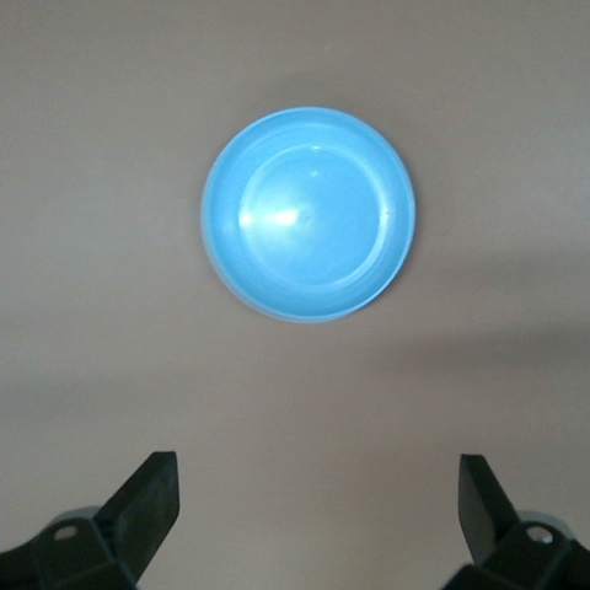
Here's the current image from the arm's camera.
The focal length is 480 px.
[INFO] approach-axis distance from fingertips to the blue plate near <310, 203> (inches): 12.4
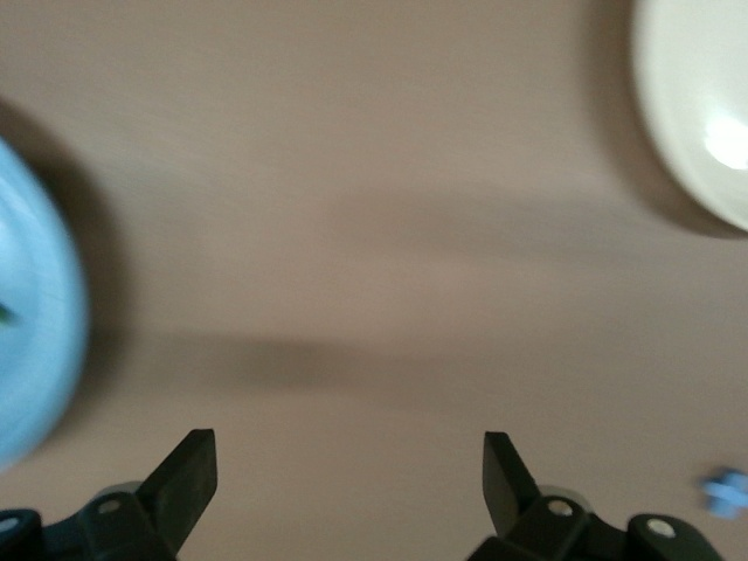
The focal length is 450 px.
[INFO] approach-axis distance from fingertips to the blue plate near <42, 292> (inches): 2.1
